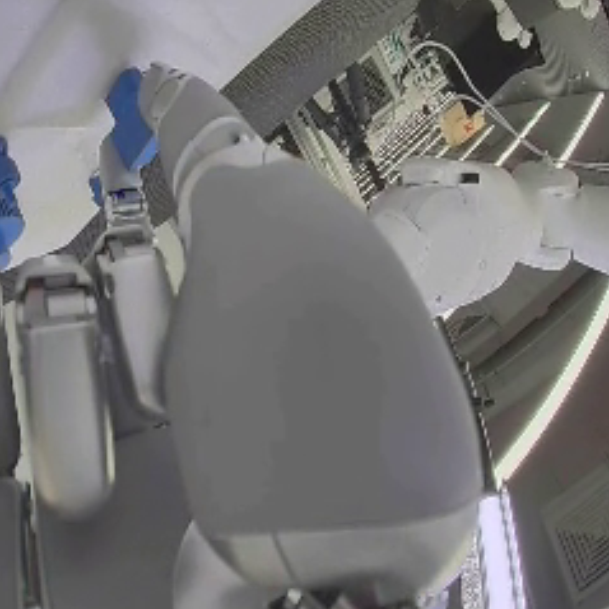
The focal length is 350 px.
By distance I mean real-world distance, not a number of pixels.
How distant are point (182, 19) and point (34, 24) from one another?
67mm

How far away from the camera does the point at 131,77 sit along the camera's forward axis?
109mm

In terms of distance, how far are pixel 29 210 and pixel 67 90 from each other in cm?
9.7

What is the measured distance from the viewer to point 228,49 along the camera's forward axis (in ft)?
0.557

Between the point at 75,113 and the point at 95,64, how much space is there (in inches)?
1.08

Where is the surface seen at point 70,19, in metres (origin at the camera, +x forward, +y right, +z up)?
(0.072, -0.069, 0.069)

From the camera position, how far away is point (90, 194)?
0.222 meters

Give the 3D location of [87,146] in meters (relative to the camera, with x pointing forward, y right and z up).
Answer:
(0.152, -0.116, 0.067)

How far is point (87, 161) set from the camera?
169 mm

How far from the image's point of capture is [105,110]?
0.444 ft

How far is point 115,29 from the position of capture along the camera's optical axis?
91 millimetres

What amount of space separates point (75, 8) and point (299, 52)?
0.886 feet

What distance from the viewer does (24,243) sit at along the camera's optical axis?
0.196 m

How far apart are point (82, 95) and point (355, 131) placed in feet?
2.320

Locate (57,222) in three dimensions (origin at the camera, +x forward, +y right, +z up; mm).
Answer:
(217, -190, 45)

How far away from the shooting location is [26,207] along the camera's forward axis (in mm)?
154

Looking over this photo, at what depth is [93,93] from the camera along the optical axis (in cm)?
11.4
